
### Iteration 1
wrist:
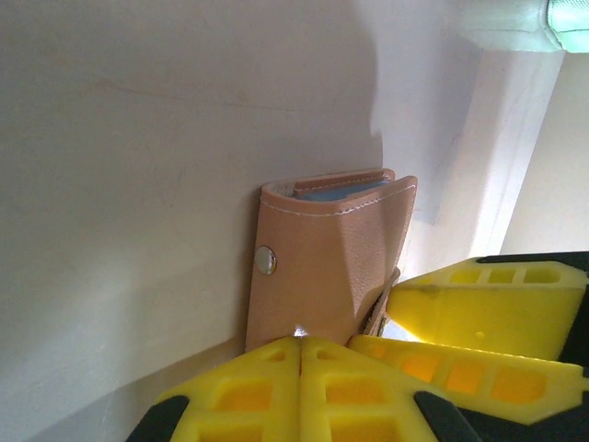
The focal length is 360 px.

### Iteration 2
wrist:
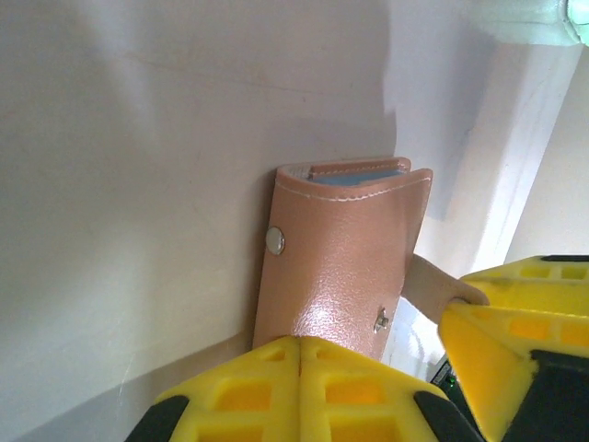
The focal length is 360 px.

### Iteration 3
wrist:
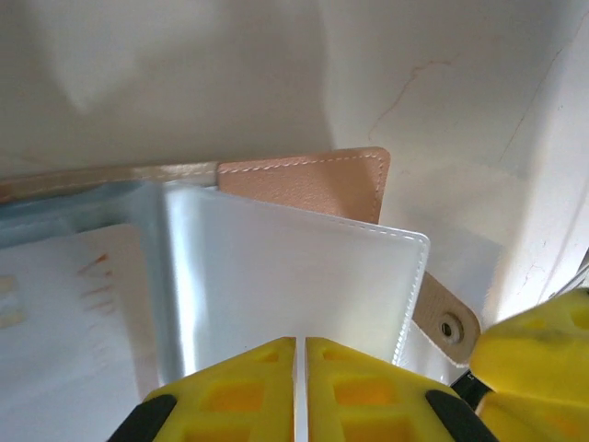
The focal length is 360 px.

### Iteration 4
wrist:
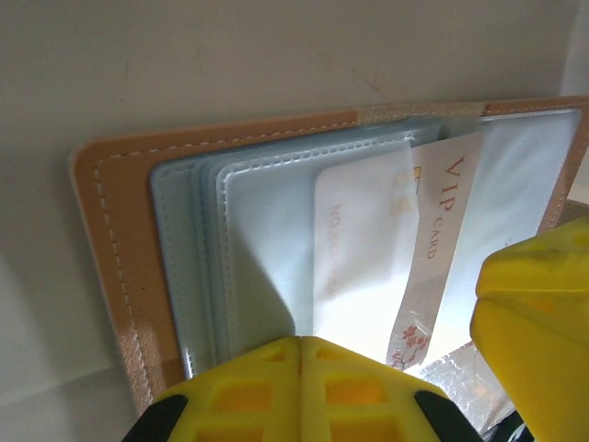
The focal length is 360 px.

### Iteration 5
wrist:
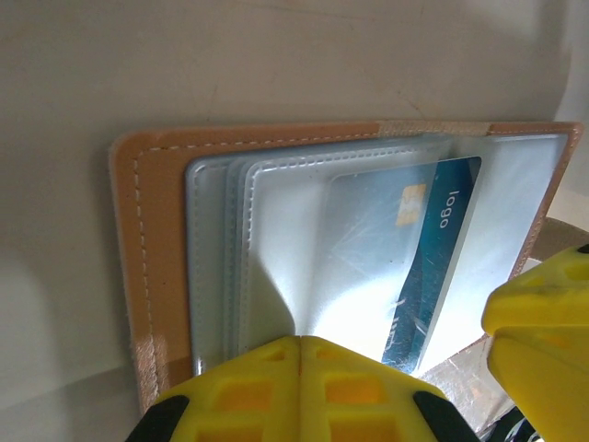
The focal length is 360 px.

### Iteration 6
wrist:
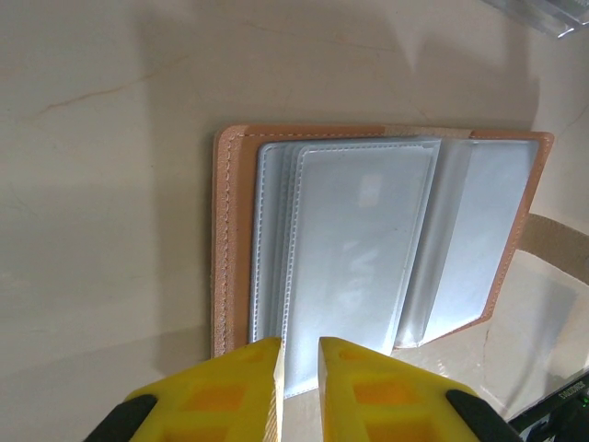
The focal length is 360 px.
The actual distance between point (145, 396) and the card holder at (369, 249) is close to 9 centimeters.
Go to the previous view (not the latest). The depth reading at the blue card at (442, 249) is 12 centimeters.
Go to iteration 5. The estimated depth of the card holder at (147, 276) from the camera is 7 centimeters.
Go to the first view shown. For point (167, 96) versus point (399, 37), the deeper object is point (399, 37).
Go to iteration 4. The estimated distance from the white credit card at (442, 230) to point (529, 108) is 5 centimeters.
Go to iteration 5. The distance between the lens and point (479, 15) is 9 centimeters.
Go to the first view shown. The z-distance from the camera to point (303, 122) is 9 centimeters.
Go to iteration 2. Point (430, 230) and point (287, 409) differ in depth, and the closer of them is point (287, 409).
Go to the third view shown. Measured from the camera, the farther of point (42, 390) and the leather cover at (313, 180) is the leather cover at (313, 180).
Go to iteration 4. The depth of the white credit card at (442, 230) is 11 centimeters.
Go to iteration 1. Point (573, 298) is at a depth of 10 centimeters.
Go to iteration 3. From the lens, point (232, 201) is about 10 centimeters away.
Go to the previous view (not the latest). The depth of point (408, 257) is 11 centimeters.
